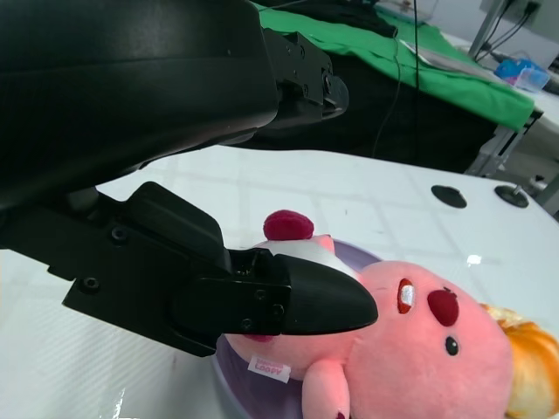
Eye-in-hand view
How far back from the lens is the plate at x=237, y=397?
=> 8.5in from the camera.
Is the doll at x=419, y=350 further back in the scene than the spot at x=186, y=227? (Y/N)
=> Y
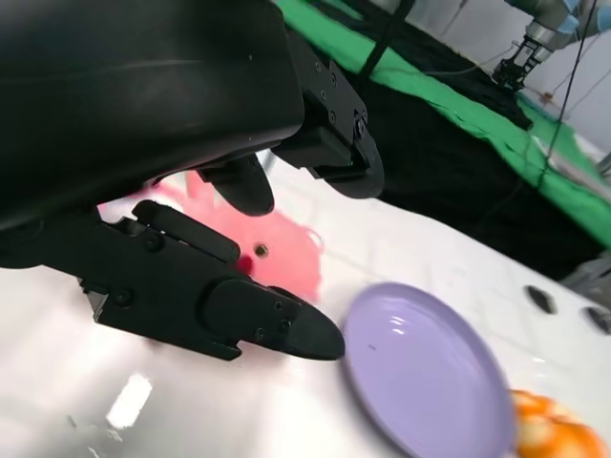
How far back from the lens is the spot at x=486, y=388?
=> 16.0in from the camera.
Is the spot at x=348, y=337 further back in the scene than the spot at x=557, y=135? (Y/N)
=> N
